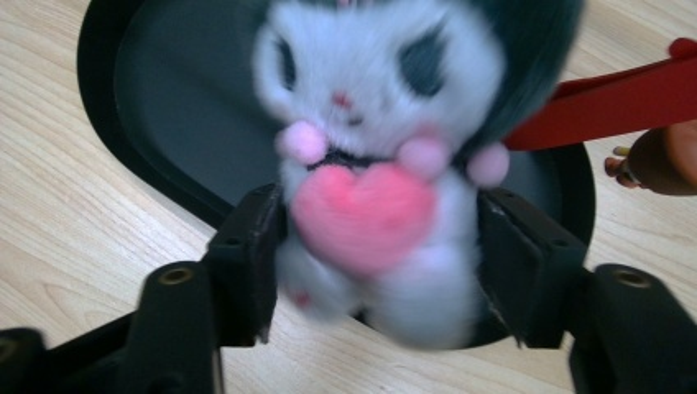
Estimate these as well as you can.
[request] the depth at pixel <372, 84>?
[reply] 10.2cm.
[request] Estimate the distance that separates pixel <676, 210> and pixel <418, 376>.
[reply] 18.1cm.
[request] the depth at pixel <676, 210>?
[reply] 20.9cm.
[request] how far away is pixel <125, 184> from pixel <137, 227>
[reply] 2.7cm.
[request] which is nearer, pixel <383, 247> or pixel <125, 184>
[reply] Pixel <383, 247>.
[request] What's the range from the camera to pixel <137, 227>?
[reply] 21.6cm.
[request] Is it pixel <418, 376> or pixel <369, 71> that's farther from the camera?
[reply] Pixel <418, 376>.
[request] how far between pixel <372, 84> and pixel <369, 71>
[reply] 0.4cm.
